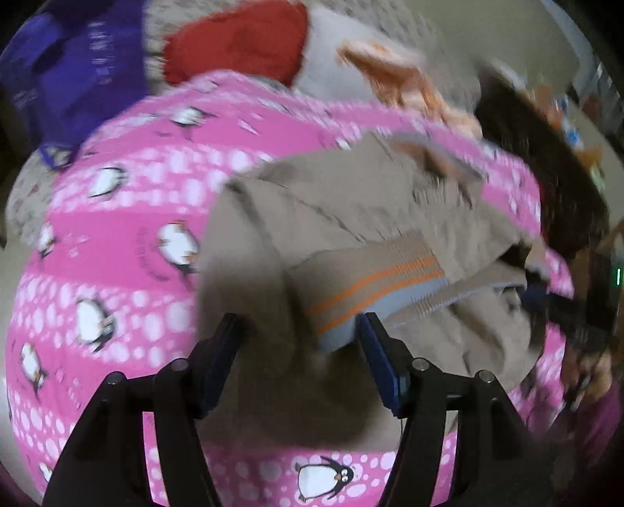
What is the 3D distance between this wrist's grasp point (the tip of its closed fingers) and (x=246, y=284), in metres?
0.038

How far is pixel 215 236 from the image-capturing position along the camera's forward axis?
0.500 ft

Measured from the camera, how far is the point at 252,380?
0.125m

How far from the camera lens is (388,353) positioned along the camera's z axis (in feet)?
0.272

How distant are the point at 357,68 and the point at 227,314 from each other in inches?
25.50

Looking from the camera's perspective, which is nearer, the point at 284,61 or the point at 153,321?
the point at 153,321

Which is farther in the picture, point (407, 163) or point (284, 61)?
point (284, 61)

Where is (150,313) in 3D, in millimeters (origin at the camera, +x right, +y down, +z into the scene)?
(-121, 46, 162)

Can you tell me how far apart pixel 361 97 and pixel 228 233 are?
58.8 centimetres

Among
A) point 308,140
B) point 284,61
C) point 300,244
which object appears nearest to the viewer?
point 300,244

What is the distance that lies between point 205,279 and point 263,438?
110 mm

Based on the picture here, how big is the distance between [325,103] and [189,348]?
1.415 ft

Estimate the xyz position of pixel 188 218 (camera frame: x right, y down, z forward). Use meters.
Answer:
(-0.095, -0.032, 0.187)

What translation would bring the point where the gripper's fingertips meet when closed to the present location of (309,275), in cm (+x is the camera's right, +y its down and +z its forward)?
(0.6, -2.3, 1.2)

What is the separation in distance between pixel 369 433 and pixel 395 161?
10.08 inches

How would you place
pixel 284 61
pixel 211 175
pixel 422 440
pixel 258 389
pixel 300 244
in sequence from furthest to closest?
pixel 284 61 → pixel 211 175 → pixel 300 244 → pixel 258 389 → pixel 422 440

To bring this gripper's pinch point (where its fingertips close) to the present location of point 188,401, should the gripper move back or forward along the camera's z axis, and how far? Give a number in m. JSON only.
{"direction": "back", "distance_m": 0.068}

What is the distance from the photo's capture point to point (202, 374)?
0.072 meters

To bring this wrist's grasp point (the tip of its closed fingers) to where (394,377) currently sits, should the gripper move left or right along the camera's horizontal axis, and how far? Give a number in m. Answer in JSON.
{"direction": "right", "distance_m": 0.033}

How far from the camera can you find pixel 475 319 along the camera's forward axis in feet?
0.509

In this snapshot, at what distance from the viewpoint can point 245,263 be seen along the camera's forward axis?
0.475ft

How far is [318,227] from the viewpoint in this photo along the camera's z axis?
0.536 feet

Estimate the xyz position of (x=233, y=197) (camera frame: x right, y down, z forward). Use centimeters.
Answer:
(-4.8, -4.1, 16.4)

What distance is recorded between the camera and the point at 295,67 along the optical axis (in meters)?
0.502

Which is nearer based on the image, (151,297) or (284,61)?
(151,297)

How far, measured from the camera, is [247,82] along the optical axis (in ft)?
0.998

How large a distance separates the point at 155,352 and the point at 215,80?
378 mm
